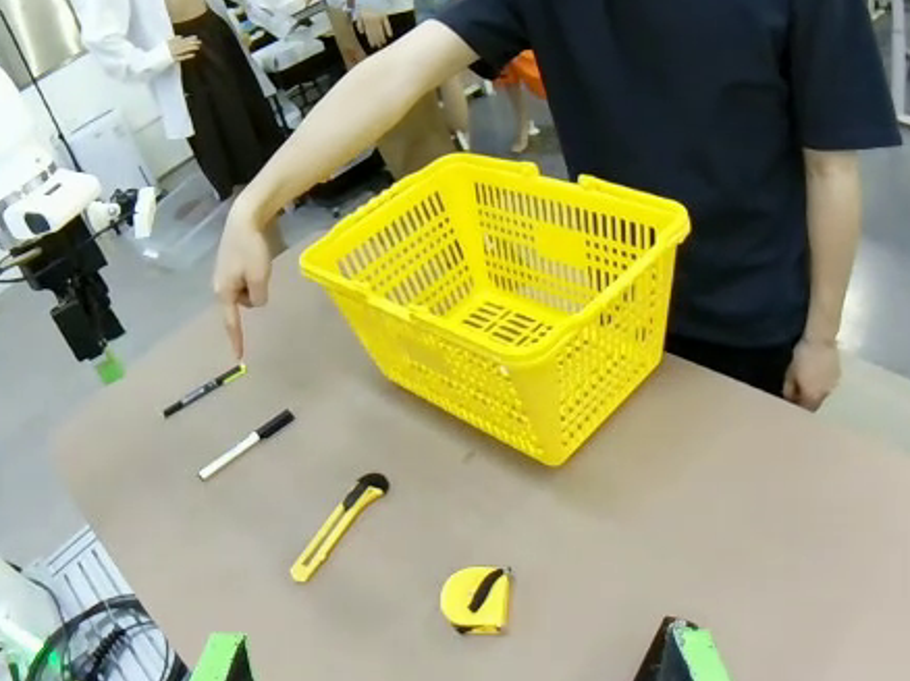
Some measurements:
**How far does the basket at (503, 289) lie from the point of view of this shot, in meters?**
0.954 m

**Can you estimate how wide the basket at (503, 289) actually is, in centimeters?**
37.2 cm

